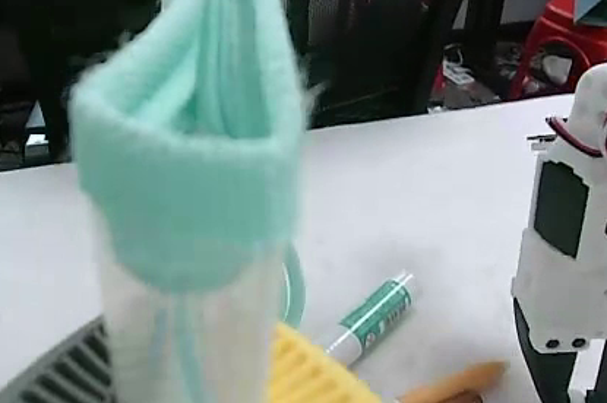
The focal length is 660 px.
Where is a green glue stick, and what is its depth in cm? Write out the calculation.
Location: (362, 329)
Endpoints: (360, 305), (387, 332)
Apparent span = sqrt((387 - 360)^2 + (332 - 305)^2) = 38 px
Real span ≈ 2.0 cm
Distance from the camera = focal length * real span / apparent span = 660 * 2.0 / 38 = 34.7 cm
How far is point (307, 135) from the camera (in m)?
0.544
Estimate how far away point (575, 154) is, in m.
0.239
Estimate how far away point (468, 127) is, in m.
0.543
